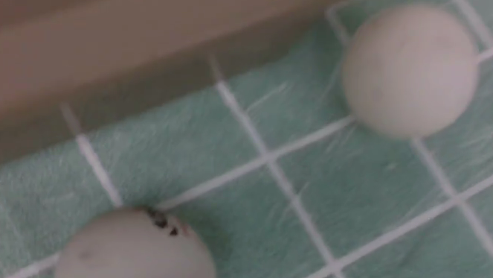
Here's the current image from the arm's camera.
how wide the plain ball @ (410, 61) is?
about 3.9 cm
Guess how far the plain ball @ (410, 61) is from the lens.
about 18.9 cm
